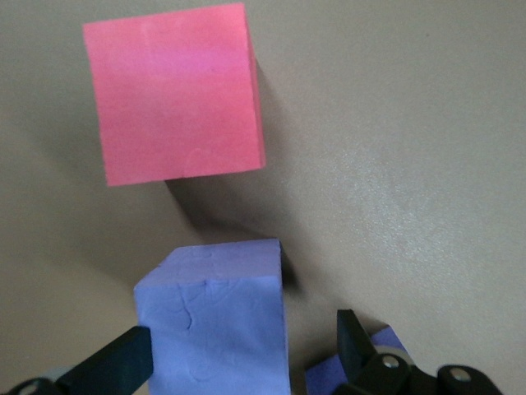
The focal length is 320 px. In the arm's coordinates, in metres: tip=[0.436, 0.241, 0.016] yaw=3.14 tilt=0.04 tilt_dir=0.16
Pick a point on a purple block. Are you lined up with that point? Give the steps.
Purple block: at (214, 321)
Spot straight below the gripper: (243, 314)
Gap right in the picture ≈ -0.009 m
Gap up in the picture ≈ 0.015 m (measured in the arm's xy plane; from this camera angle, the point appears below the landing spot)
Picture right, in the arm's axes = (cos(yaw), sin(yaw)) = (cos(3.14), sin(3.14)) = (-1.000, 0.002)
Picture up, in the arm's axes = (-sin(yaw), cos(yaw)) = (-0.002, -1.000)
Move = gap right × picture right + gap up × picture up = -0.009 × (-1.000, 0.002) + 0.015 × (-0.002, -1.000) = (0.009, -0.015) m
Goal = tip + move = (0.436, 0.241) + (0.009, -0.015) = (0.445, 0.226) m
Length of the move = √(0.009² + (-0.015)²) = 0.017 m
Lined up (within 0.02 m)? 0.017 < 0.02, so yes
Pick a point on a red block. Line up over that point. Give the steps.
Red block: at (173, 90)
Spot straight below the gripper: (243, 314)
Gap right in the picture ≈ -0.020 m
Gap up in the picture ≈ 0.104 m
Picture right, in the arm's axes = (cos(yaw), sin(yaw)) = (cos(3.14), sin(3.14)) = (-1.000, 0.002)
Picture up, in the arm's axes = (-sin(yaw), cos(yaw)) = (-0.002, -1.000)
Move = gap right × picture right + gap up × picture up = -0.020 × (-1.000, 0.002) + 0.104 × (-0.002, -1.000) = (0.020, -0.104) m
Goal = tip + move = (0.436, 0.241) + (0.020, -0.104) = (0.456, 0.137) m
Length of the move = √(0.020² + (-0.104)²) = 0.106 m
Lined up before the move (within 0.02 m)? 0.106 ≥ 0.02, so no
